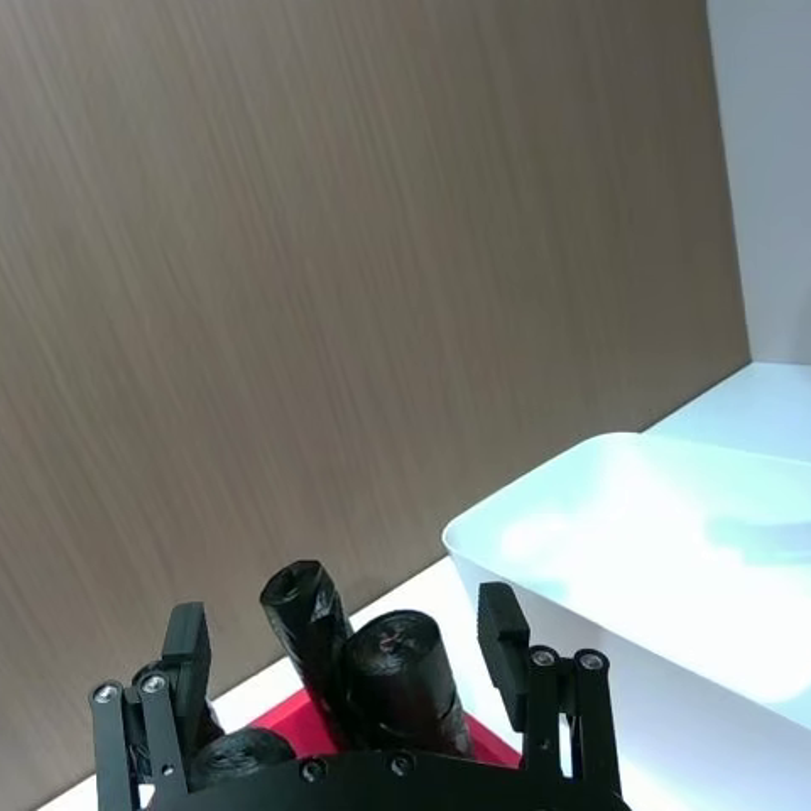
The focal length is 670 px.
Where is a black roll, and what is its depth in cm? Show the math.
Pixel: (404, 702)
Opposite edges: (351, 706), (452, 678)
Span in pixels = sqrt((452 - 351)^2 + (706 - 678)^2) = 105 px
Actual span ≈ 4.9 cm
Distance = focal length * actual span / span in pixels = 670 * 4.9 / 105 = 31.3 cm
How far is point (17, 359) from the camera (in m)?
0.47
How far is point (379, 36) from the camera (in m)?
0.57
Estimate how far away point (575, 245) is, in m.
0.70
